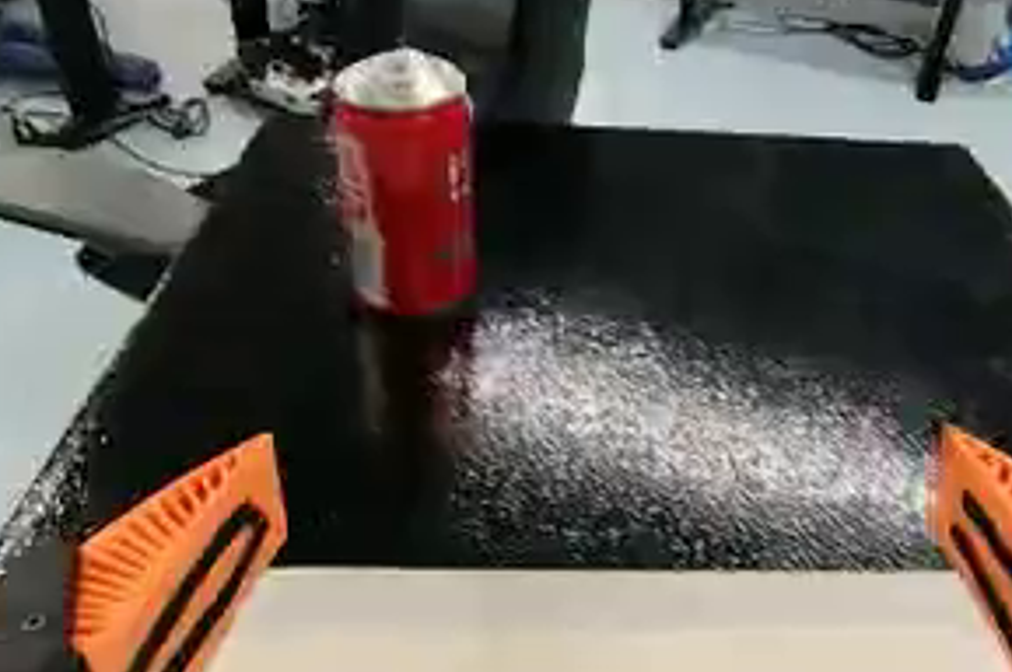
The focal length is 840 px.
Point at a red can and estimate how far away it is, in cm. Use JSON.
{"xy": [400, 99], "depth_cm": 32.1}
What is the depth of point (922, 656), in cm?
26.6
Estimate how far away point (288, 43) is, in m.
2.261
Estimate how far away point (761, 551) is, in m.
0.297
